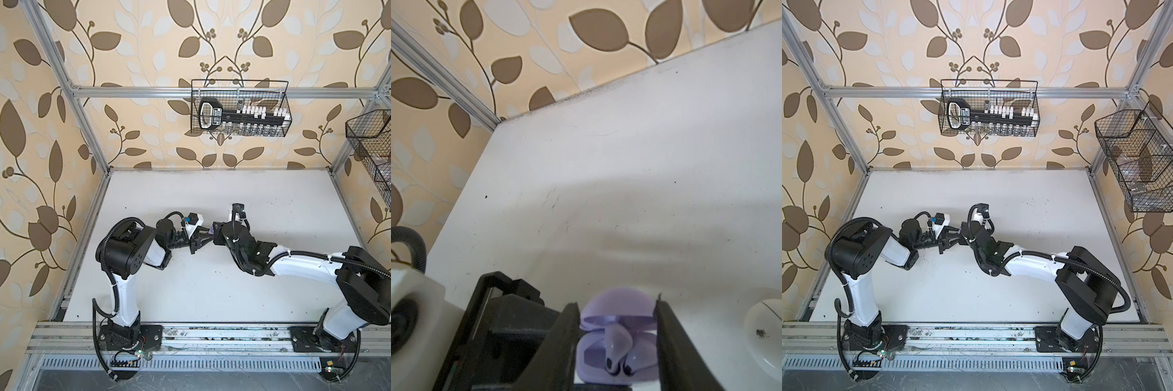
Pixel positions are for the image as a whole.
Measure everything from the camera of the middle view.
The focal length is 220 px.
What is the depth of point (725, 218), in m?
0.232
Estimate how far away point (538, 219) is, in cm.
36.1
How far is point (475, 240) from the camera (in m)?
0.409
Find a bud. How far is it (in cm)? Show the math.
Position in the image: (618, 338)
Opposite edges: (605, 349), (632, 348)
Size in pixels = sqrt((632 - 605)**2 + (349 - 348)**2) = 27 px
True size ~ 1.3 cm
Distance from the camera = focal length * true size / size in pixels = 220 * 1.3 / 27 = 10.6 cm
